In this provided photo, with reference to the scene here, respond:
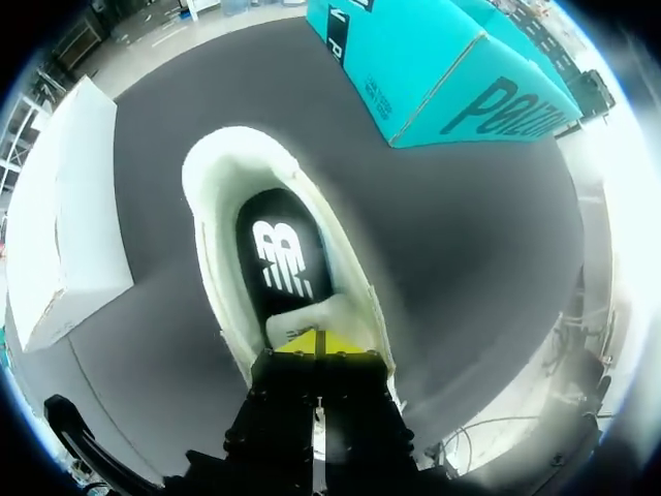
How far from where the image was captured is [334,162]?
0.193 meters

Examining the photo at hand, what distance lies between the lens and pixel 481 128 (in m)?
0.175

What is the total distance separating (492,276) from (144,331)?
0.411 m

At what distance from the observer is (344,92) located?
0.646 ft

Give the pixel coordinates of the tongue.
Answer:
(304, 316)

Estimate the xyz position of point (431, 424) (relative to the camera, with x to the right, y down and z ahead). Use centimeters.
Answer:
(14.4, 23.2, 19.5)

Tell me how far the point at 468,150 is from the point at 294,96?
221 mm

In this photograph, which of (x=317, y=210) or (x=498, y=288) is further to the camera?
(x=498, y=288)

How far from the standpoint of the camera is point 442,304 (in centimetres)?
19.9

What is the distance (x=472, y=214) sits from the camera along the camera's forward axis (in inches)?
8.18

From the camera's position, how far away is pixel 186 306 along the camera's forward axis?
0.174 meters

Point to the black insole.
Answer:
[280, 257]

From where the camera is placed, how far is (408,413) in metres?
0.192

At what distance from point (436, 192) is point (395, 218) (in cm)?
6.1

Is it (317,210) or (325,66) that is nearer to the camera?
(317,210)

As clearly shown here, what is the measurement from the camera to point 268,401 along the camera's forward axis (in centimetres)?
6.1

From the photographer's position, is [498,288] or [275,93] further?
[498,288]

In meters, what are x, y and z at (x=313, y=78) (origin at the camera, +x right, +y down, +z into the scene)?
(-0.011, -0.199, 0.194)

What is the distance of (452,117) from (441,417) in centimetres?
35.5
